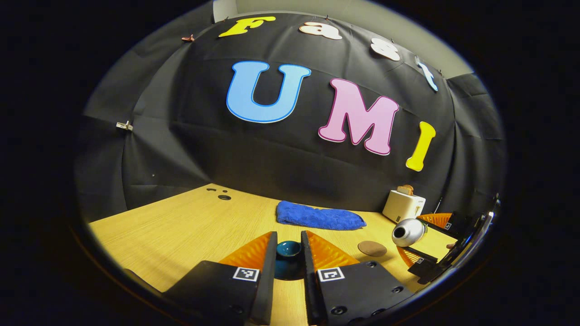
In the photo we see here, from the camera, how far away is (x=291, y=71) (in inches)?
19.18

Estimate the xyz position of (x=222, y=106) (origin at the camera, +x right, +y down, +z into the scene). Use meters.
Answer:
(-0.283, -0.289, 0.508)

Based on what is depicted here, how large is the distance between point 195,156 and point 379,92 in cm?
92.2

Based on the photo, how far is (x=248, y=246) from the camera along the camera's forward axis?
10.5 centimetres

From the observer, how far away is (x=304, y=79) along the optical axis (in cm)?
50.3

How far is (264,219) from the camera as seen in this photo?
1.396 ft

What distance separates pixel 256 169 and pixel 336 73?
605mm

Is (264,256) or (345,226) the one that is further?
(345,226)

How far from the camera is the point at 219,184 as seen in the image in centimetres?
64.2

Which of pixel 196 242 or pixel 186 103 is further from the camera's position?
pixel 186 103

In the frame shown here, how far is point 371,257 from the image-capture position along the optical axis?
0.834 feet

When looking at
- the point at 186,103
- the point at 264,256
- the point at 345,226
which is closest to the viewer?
the point at 264,256

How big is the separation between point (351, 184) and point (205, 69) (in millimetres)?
933

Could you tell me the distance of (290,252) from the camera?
0.110 metres

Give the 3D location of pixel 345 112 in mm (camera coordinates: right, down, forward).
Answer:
(228, -252, 523)

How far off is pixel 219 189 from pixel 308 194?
1.342ft

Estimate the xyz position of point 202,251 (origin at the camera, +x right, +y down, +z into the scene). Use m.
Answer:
(-0.165, 0.181, 0.192)

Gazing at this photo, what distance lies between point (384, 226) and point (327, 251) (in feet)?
1.847

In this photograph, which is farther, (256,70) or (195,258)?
(256,70)

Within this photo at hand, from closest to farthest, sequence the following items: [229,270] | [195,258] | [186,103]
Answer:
[229,270] → [195,258] → [186,103]

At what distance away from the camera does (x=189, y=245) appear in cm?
19.1

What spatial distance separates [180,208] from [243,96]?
51.3 cm

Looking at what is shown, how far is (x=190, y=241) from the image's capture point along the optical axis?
20.5cm
